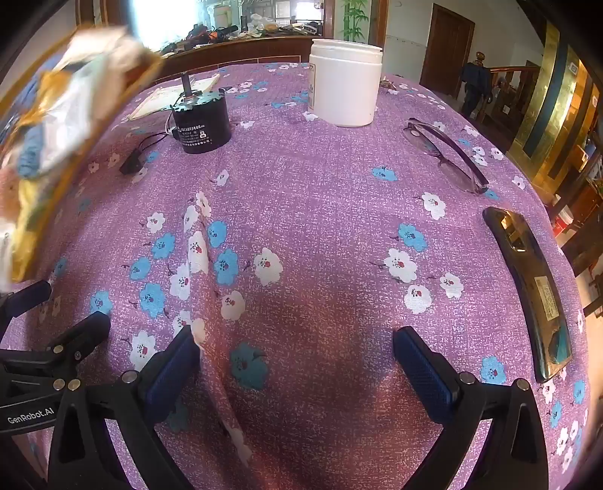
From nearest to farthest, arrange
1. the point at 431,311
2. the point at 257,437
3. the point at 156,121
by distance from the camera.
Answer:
the point at 257,437 → the point at 431,311 → the point at 156,121

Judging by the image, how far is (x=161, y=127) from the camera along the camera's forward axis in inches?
10.42

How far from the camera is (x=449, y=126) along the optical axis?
25.9 centimetres

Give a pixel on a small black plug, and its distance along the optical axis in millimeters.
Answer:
[132, 163], 203 millimeters

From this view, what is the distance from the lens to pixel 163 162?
20.4cm

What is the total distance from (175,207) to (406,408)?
0.678 ft

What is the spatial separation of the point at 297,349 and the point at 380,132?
256mm

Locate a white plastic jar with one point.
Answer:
(345, 83)

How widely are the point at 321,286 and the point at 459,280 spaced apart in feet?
0.313

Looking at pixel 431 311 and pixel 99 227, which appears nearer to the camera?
pixel 431 311

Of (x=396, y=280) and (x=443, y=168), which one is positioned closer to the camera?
(x=396, y=280)

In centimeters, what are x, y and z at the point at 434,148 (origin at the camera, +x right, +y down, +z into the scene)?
(16.9, -13.7, 22.4)

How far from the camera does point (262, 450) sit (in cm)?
7.9

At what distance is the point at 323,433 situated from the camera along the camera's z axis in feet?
0.275

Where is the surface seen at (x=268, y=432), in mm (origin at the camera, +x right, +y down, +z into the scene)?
(-14, 80, 84)

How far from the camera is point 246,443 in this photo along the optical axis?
79 millimetres

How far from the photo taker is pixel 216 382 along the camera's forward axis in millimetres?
94

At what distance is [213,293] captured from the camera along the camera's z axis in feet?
0.399

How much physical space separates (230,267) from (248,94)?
34.9cm
